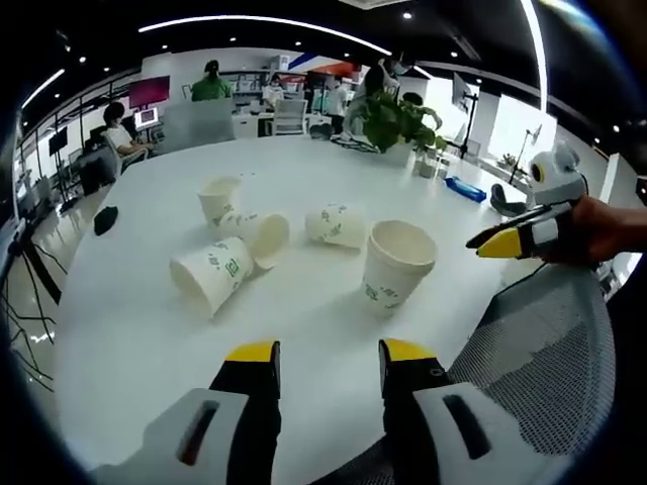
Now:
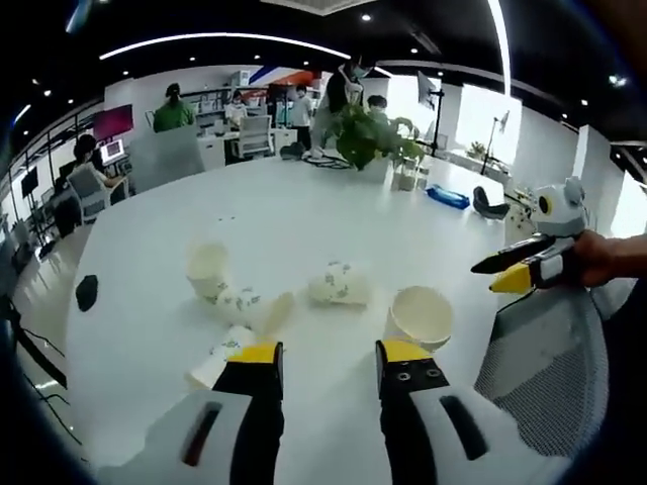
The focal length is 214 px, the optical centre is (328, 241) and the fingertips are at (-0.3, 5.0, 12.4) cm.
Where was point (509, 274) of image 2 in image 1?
[496, 238]
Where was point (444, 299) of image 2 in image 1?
[429, 238]
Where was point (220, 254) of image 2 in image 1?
[233, 184]
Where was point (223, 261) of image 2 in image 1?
[234, 188]
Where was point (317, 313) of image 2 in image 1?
[312, 251]
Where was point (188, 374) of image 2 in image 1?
[174, 260]
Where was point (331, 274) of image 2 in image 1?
[326, 211]
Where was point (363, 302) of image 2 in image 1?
[357, 246]
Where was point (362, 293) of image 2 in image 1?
[356, 236]
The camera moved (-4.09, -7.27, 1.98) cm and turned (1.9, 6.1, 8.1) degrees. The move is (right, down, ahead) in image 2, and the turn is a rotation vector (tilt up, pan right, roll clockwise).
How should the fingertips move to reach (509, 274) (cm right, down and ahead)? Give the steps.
Same point in image 1: (496, 238)
Lens distortion: too large to triangulate
Depth ≈ 16.2 cm
Right of the camera ≈ 18.8 cm
Down from the camera ≈ 3.5 cm
From the fingertips = (right, down, depth) - fingertips = (18.8, 3.5, 16.2) - (-0.3, 5.0, 12.4) = (19.1, -1.5, 3.8) cm
If I closed now, would that point be between the fingertips? no
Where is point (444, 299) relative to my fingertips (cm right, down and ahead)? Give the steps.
Same point in image 1: (429, 238)
Lens distortion: too large to triangulate
Depth ≈ 20.7 cm
Right of the camera ≈ 12.9 cm
Down from the camera ≈ 6.5 cm
From the fingertips = (right, down, depth) - fingertips = (12.9, 6.5, 20.7) - (-0.3, 5.0, 12.4) = (13.2, 1.5, 8.3) cm
If I closed now, would that point be between the fingertips? no
